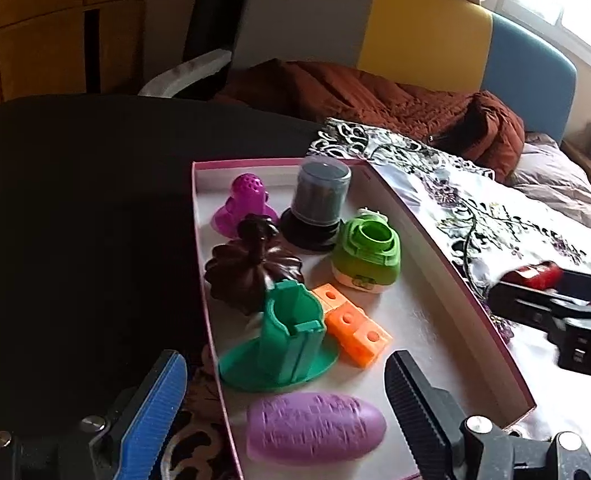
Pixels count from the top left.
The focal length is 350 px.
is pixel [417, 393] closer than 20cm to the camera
yes

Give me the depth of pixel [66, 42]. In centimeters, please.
about 76.3cm

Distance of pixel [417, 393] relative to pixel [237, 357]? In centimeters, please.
about 13.5cm

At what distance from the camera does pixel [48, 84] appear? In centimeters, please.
about 76.3cm

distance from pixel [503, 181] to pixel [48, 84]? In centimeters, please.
about 126.9cm

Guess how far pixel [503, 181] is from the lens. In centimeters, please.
about 68.6cm

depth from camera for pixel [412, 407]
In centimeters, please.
about 8.3cm

